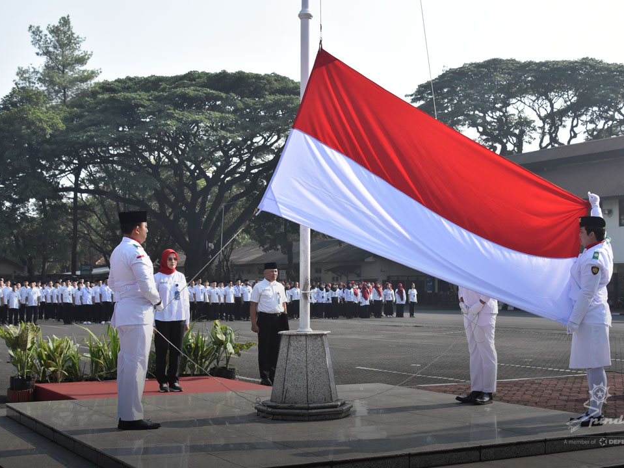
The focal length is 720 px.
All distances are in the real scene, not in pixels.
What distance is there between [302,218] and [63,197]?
4153 centimetres

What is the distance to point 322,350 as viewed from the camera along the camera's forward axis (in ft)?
24.2

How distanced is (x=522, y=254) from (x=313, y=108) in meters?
2.44

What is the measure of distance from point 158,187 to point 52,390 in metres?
34.6

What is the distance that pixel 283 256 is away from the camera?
6387 centimetres

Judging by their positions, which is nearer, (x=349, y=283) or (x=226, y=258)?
(x=349, y=283)

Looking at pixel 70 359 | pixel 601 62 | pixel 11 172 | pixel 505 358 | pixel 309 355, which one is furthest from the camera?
pixel 601 62

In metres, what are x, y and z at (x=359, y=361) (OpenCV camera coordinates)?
(0.94, 2.54, 14.40)

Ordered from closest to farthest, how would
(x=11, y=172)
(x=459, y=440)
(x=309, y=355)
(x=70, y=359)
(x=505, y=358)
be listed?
(x=459, y=440), (x=309, y=355), (x=70, y=359), (x=505, y=358), (x=11, y=172)

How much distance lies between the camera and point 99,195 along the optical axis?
44567 mm

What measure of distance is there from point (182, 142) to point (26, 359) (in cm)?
3297

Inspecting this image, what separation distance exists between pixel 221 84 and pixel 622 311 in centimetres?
2634

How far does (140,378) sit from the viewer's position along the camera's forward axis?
6.89 meters

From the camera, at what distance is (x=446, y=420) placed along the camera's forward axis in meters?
7.05

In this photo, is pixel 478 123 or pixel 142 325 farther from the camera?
pixel 478 123

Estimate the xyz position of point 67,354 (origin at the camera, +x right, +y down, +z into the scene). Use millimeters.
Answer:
(-3372, 1666, 10042)

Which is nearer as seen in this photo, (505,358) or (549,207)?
(549,207)

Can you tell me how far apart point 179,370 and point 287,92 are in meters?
34.8

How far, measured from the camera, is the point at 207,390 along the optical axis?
9285 mm

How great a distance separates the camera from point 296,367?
7289mm

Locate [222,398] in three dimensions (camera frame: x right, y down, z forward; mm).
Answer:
(-1053, 1942, 8529)

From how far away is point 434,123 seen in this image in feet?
23.3

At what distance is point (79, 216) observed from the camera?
50.7 metres
